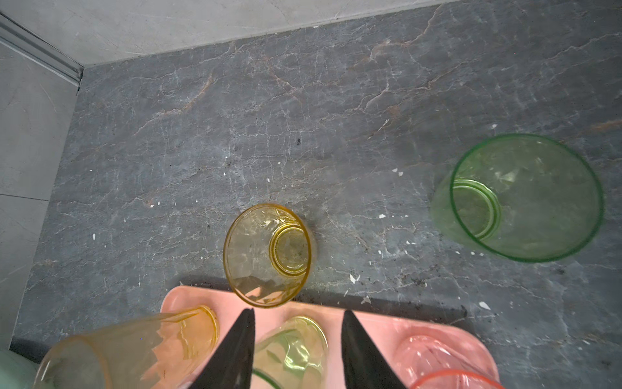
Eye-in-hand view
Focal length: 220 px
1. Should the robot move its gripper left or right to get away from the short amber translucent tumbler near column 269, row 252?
right
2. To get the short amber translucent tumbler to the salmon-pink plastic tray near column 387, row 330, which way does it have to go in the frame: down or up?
down
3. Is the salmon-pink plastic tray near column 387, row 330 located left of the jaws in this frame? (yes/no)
no
